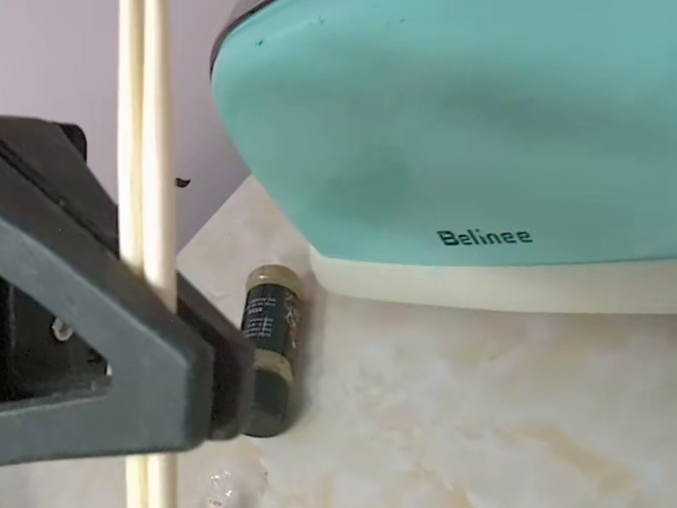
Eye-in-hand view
Seen from the camera, the spot at pixel column 45, row 240 lies at a depth of 0.102 m.
The spot at pixel column 645, row 51 appears at a camera distance of 0.279 m.
In the depth comparison of the spot at pixel column 673, row 443 and the spot at pixel column 33, row 228, the closer one is the spot at pixel column 33, row 228.
The estimated distance from the spot at pixel column 33, row 228 to the spot at pixel column 45, row 240 is 0.003 m.
